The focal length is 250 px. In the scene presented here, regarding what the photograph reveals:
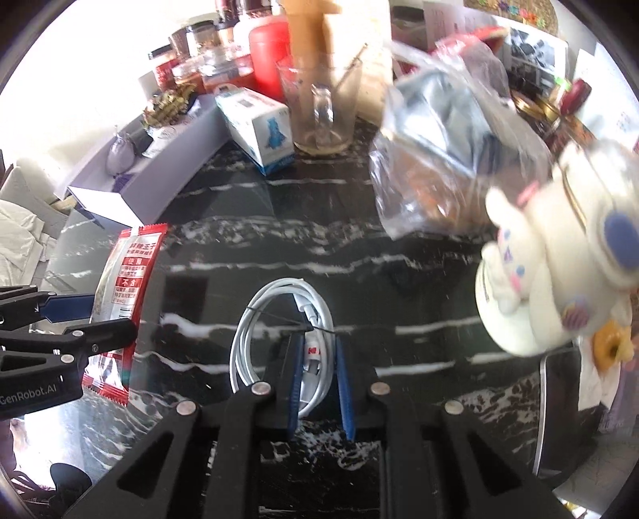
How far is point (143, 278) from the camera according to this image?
140 millimetres

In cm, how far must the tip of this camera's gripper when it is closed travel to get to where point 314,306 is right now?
2.0

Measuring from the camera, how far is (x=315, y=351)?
11.8cm

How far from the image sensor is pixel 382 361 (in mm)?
156

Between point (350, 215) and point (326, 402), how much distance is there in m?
0.154

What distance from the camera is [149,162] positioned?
19.0cm

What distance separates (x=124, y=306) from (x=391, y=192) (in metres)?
0.218

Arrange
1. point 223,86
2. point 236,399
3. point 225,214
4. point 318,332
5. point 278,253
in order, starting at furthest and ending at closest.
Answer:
point 223,86 > point 225,214 > point 278,253 > point 318,332 > point 236,399

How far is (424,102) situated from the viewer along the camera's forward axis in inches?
4.40

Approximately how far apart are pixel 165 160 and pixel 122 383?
0.223m

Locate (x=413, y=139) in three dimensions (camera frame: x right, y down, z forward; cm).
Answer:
(6.0, -8.5, 12.9)

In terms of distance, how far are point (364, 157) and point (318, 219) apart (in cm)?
10.9

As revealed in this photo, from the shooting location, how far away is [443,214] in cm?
16.4

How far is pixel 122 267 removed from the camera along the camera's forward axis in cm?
14.2

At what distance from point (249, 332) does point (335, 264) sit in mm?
90

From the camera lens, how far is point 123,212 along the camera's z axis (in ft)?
0.659

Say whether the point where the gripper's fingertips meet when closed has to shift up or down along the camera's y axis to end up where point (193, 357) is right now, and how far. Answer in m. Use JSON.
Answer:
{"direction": "down", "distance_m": 0.025}

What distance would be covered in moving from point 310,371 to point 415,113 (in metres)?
0.165

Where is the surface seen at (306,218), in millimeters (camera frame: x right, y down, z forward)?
(-10, -51, 214)

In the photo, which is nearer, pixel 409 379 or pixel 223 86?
pixel 409 379

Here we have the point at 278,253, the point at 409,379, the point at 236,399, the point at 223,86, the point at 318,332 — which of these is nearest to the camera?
the point at 236,399

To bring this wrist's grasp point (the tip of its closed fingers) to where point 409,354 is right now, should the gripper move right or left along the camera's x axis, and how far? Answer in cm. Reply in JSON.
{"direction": "right", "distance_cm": 6.3}

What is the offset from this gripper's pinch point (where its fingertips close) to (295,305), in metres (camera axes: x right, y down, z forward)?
(-0.017, -0.015, 0.048)

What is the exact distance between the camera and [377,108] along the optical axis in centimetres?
26.2

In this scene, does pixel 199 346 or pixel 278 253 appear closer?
pixel 199 346

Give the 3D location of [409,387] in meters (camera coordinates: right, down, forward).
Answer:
(0.062, 0.075, 0.146)
